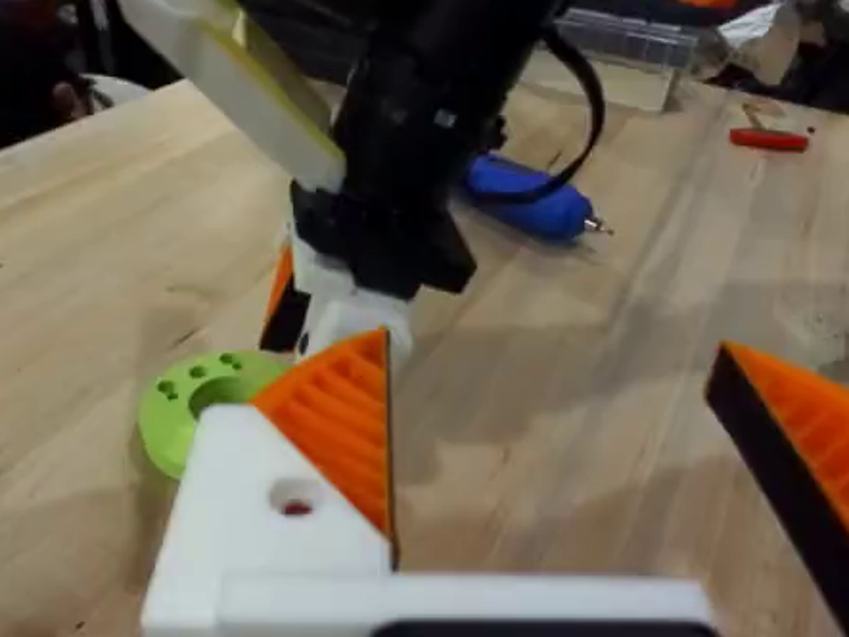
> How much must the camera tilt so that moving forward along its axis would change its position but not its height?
38°.
